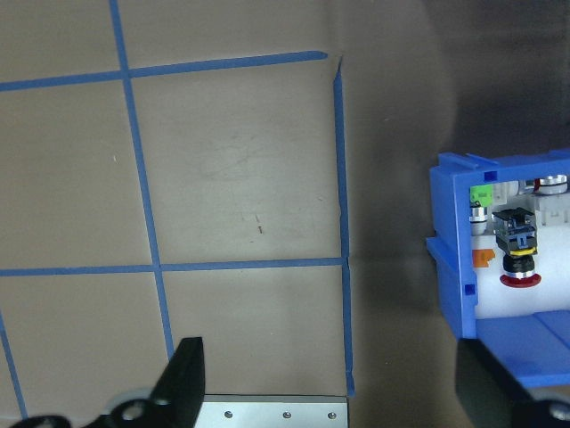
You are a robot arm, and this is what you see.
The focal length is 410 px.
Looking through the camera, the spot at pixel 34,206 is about 0.524 m away.
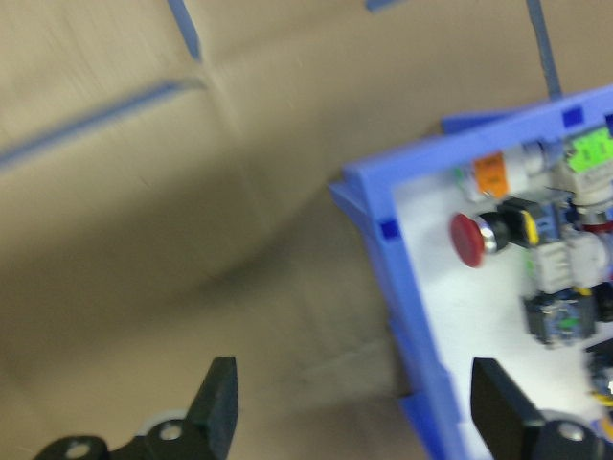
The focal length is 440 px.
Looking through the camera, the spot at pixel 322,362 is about 0.362 m away.
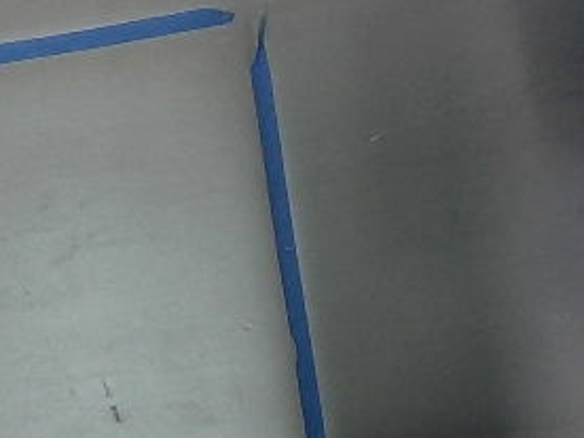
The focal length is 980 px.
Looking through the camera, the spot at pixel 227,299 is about 0.501 m away.
